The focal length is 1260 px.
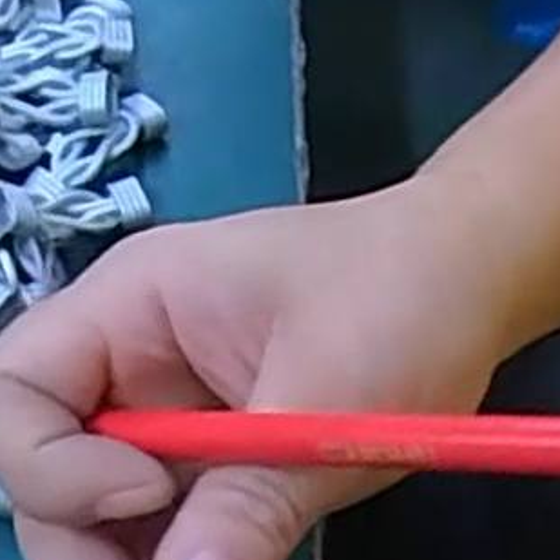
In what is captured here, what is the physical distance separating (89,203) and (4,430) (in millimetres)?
138

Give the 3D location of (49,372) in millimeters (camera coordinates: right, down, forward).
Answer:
(-41, 16, 227)

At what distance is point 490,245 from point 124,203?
134 mm

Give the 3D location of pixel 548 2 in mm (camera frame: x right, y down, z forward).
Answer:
(273, -282, 1268)

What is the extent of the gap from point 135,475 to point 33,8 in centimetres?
19.9

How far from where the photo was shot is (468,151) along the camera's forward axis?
277mm

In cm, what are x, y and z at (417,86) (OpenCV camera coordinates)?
(13.3, -18.8, 121.4)

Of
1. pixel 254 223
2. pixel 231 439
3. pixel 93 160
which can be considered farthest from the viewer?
pixel 93 160

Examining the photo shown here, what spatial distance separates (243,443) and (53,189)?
0.157 meters

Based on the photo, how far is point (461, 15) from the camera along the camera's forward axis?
1.216 metres

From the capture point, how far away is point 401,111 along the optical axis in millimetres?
1210

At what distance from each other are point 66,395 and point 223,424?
0.029 meters

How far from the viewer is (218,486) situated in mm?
224

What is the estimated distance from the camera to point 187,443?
22.4 cm

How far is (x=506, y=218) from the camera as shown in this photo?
0.255 m

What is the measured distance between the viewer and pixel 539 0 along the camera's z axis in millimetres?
1257

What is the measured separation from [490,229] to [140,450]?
0.083 m

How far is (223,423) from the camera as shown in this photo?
22.1 centimetres

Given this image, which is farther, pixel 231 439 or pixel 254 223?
pixel 254 223

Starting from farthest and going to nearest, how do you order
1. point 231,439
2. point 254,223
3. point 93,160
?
point 93,160
point 254,223
point 231,439

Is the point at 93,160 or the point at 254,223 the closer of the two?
the point at 254,223

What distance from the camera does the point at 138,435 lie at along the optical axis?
229 mm
